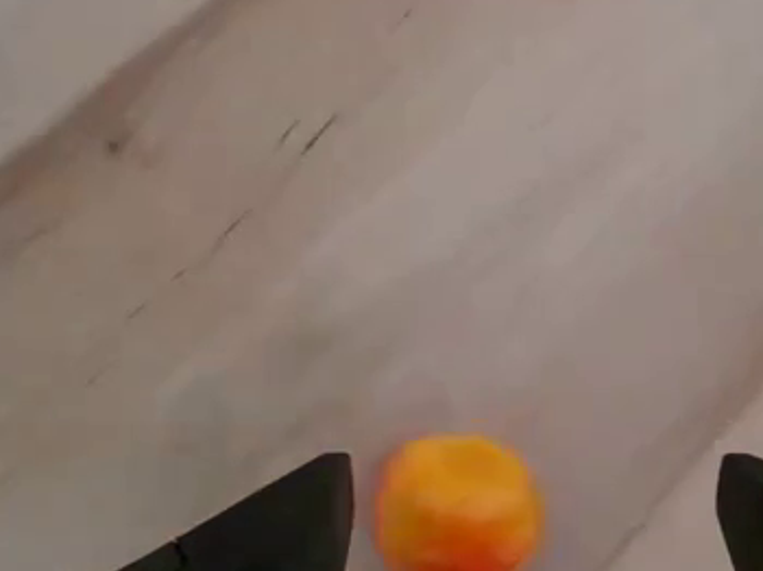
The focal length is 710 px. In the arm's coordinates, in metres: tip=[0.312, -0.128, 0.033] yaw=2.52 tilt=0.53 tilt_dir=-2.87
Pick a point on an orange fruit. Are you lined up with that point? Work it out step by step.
Orange fruit: pixel (454, 524)
Where the gripper would land: (509, 482)
Error right in the image ≈ -0.010 m
Error up in the image ≈ -0.006 m
Image right, in the arm's axes = (cos(yaw), sin(yaw)) = (cos(2.52), sin(2.52)) = (-0.813, 0.582)
Image up, in the arm's axes = (-sin(yaw), cos(yaw)) = (-0.582, -0.813)
Move = error right × image right + error up × image up = -0.010 × (-0.813, 0.582) + (-0.006) × (-0.582, -0.813) = (0.012, -0.001) m
Goal = tip + move = (0.312, -0.128) + (0.012, -0.001) = (0.324, -0.129) m
Distance to move = √(0.012² + (-0.001)²) = 0.012 m
Lined up (within 0.02 m)? 0.012 < 0.02, so yes
